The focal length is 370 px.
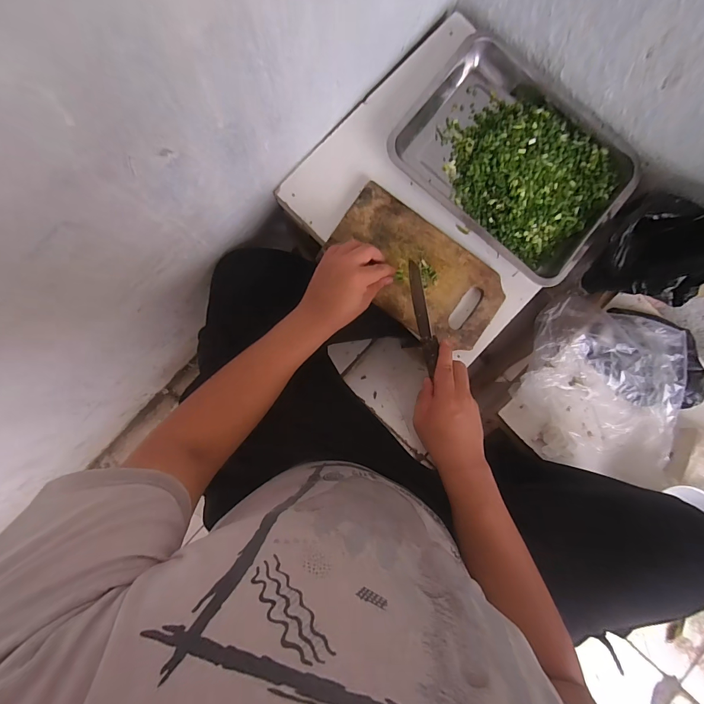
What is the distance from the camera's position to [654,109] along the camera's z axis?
511 millimetres

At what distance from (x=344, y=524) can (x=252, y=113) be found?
429mm

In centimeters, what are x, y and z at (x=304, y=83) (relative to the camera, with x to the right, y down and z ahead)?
(-5.6, -31.7, 43.1)

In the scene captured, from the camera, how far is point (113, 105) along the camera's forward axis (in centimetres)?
26.2

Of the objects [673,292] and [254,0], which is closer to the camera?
[254,0]

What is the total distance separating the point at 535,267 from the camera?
0.590m

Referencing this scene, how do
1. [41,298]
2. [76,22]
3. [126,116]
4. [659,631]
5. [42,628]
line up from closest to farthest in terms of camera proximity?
[42,628], [76,22], [126,116], [41,298], [659,631]

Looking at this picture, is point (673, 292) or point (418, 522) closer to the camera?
point (418, 522)

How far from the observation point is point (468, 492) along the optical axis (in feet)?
1.449

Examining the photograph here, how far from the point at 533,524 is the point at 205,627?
0.691 metres

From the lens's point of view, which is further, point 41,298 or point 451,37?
point 451,37

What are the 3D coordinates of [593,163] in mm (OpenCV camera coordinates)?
(372, -290, 563)

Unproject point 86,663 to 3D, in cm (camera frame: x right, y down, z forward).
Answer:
(-12.2, 14.3, 16.8)

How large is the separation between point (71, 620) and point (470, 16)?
2.824 ft

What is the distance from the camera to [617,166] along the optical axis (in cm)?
56.6

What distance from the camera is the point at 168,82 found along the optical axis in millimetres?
282

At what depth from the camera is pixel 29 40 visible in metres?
0.197

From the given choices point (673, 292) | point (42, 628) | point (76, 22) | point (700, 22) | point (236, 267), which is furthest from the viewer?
point (236, 267)

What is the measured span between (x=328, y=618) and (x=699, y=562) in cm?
53.0

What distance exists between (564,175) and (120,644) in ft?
2.352

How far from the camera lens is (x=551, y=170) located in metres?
0.558

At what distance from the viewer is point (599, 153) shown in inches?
22.13

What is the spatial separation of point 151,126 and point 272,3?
0.145 metres
